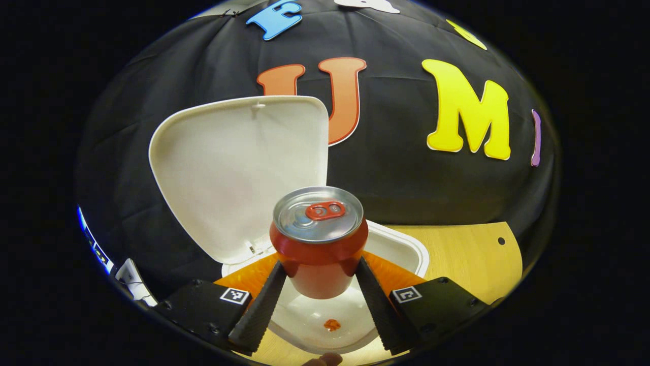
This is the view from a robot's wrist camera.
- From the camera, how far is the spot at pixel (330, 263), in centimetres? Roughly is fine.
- Approximately 8 centimetres.
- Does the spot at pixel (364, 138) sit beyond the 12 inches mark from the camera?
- Yes.
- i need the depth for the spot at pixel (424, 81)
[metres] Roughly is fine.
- Approximately 0.26 metres.
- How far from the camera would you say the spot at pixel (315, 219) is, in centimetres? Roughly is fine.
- Approximately 9 centimetres.
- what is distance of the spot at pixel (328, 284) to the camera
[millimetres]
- Approximately 100 millimetres.
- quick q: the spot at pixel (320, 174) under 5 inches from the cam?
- No.
